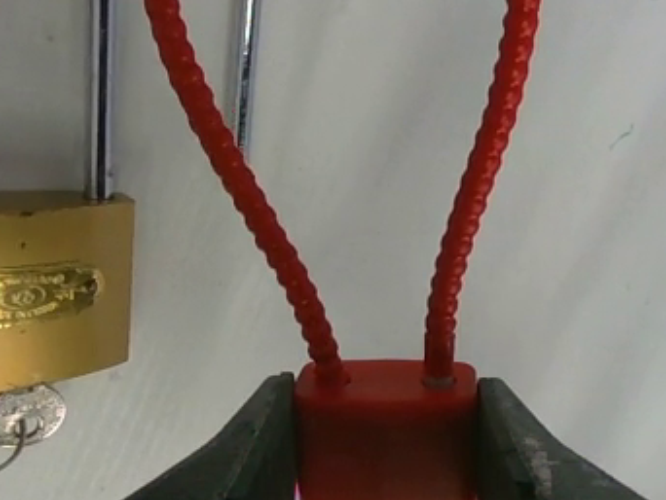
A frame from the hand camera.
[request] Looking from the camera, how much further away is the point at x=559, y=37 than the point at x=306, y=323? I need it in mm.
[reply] 151
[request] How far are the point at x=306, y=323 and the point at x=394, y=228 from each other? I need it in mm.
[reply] 135
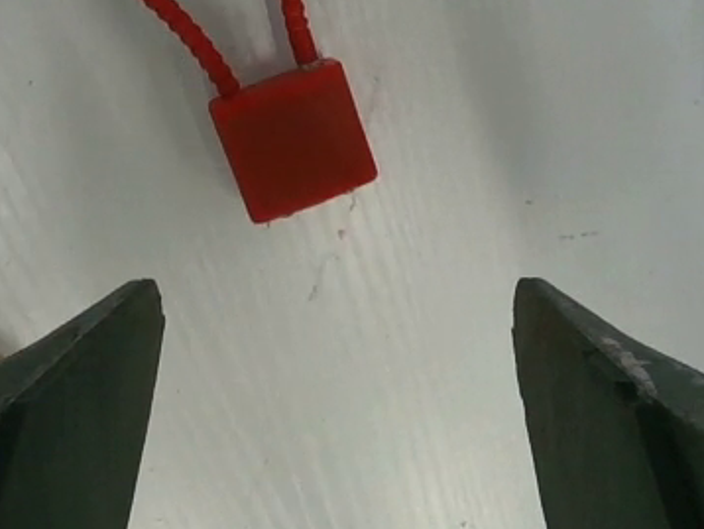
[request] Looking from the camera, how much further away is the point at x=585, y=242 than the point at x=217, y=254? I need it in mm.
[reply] 34
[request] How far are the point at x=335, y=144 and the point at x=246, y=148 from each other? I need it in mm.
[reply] 21
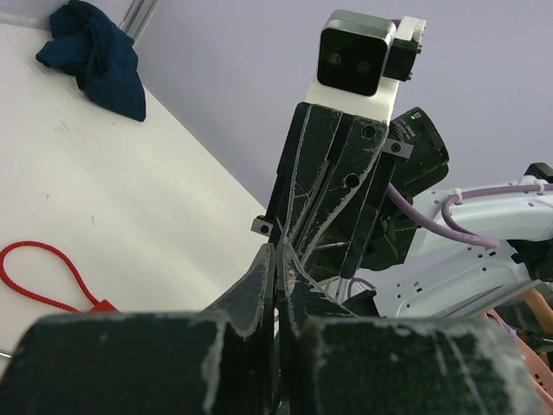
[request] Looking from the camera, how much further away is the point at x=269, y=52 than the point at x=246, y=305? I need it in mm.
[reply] 635
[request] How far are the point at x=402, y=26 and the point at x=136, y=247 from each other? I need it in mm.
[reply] 414
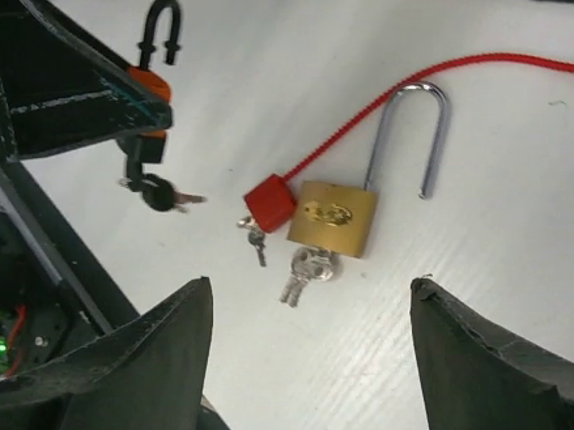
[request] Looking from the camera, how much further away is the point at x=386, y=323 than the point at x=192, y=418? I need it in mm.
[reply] 197
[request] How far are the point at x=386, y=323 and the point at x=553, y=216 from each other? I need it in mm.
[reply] 119
